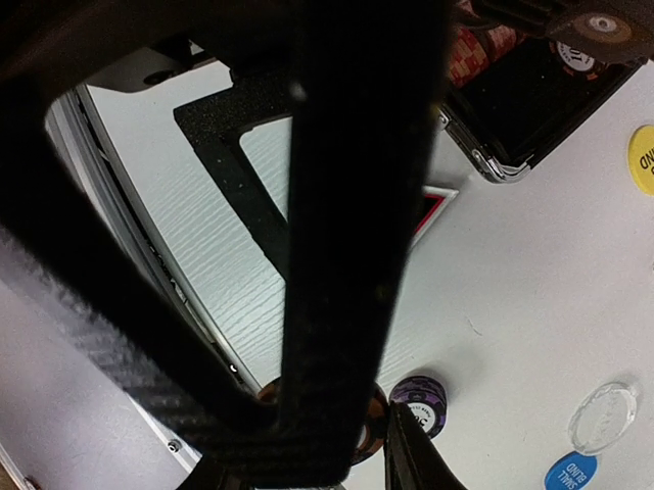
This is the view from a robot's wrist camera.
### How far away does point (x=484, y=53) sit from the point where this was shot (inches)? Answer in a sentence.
That's 6 inches.

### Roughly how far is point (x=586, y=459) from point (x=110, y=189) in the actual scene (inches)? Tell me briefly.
Somewhere around 17 inches.

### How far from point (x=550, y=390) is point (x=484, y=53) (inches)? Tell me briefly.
Roughly 9 inches in a straight line.

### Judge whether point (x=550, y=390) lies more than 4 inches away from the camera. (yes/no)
yes

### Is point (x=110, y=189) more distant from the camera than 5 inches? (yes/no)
yes

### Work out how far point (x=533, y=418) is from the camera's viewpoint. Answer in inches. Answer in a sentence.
The camera is 8 inches from point (x=533, y=418).

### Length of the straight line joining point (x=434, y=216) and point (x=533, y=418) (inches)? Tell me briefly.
Around 7 inches.

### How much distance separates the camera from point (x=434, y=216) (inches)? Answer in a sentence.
I'd say 8 inches.

